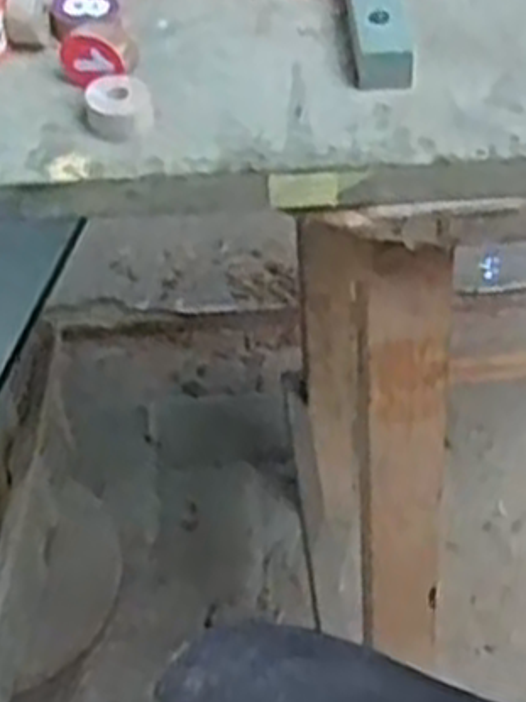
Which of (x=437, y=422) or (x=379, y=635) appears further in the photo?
(x=379, y=635)

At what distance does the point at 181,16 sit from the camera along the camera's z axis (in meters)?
0.540

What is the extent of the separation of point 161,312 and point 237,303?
87 mm

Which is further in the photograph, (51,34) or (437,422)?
(437,422)

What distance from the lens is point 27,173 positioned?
46.9cm

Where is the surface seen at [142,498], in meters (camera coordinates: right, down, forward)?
(-0.120, 0.150, 1.322)

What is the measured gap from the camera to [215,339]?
4.918ft

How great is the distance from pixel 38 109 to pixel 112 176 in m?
0.049

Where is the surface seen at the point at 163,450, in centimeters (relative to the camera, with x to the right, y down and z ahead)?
(-10.5, 10.7, 138.6)

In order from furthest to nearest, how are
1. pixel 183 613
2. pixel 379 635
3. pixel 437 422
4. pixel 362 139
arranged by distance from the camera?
pixel 183 613 → pixel 379 635 → pixel 437 422 → pixel 362 139

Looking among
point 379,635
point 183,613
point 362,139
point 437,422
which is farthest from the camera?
point 183,613

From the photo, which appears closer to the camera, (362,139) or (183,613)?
(362,139)

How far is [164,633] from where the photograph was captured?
122.6 centimetres

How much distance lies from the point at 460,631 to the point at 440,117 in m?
0.804

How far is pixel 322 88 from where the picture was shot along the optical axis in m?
0.496

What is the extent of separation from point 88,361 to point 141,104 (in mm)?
1002

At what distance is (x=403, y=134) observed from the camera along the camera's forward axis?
47.6 centimetres

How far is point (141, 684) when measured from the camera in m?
1.191

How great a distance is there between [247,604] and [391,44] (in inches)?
32.75

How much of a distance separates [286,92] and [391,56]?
42mm

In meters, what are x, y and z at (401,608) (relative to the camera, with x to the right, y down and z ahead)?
(0.081, 0.151, 0.745)

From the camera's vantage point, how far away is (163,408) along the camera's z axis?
143.7cm

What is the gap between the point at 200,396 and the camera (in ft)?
4.764
